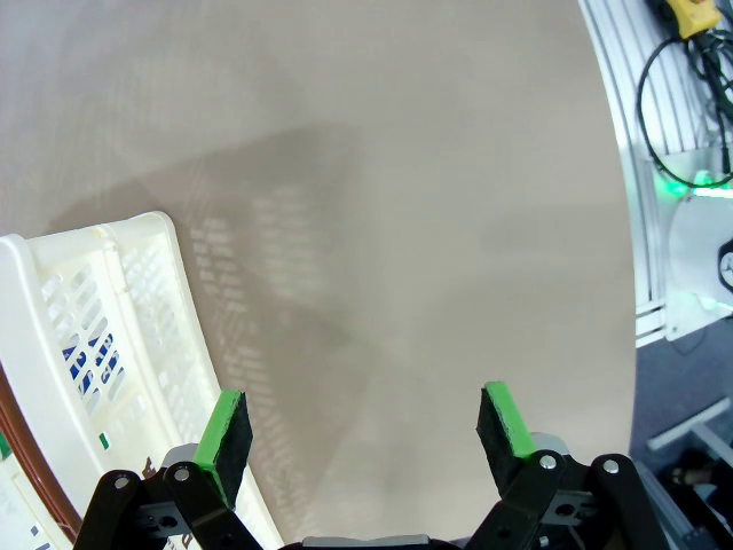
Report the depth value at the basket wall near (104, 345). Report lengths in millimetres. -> I'd estimate 204 mm.
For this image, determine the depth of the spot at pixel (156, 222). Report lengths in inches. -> About 11.2 in.
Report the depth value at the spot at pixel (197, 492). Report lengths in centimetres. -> Estimated at 8.4 cm.
